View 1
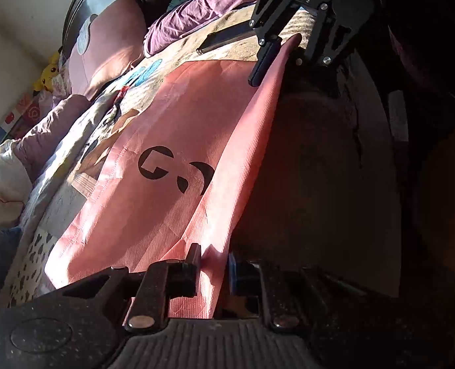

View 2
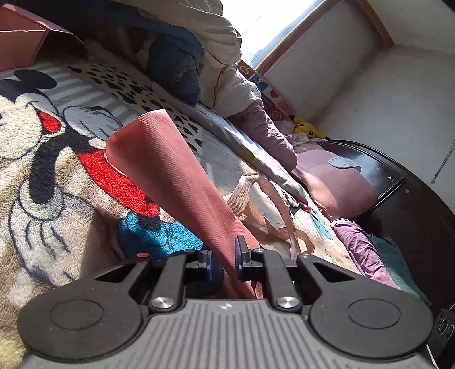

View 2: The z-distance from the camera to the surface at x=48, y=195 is 102 millimetres.
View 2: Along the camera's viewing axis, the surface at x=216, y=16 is 465 millimetres out.
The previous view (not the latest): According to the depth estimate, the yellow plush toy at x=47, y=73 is 1313 millimetres from the camera.
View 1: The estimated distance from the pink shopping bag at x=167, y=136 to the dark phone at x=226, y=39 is 273 millimetres.
